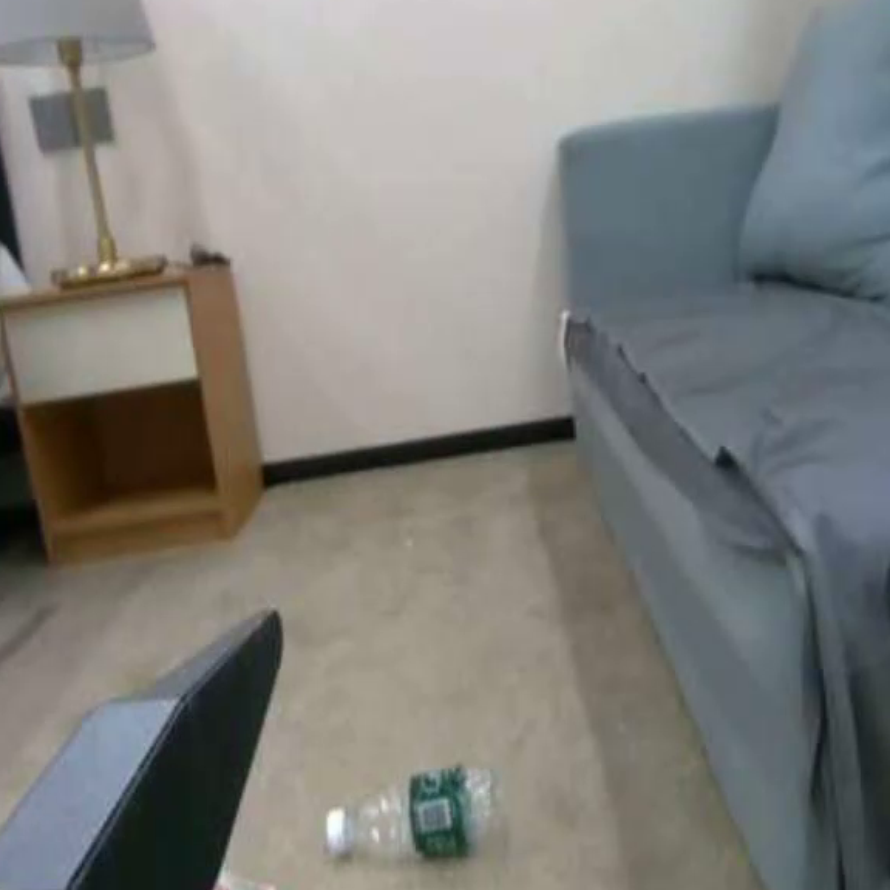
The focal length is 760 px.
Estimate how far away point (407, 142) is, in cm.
184.1
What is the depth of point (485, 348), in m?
1.97
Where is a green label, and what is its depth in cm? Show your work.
Pixel: (436, 793)
Edge pixels: (409, 814), (467, 812)
Size in pixels = sqrt((467 - 409)**2 + (814 - 812)**2) = 58 px
Physical size ~ 5.8 cm
Distance from the camera = focal length * physical size / size in pixels = 760 * 5.8 / 58 = 76.0 cm
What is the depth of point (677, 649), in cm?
82.7
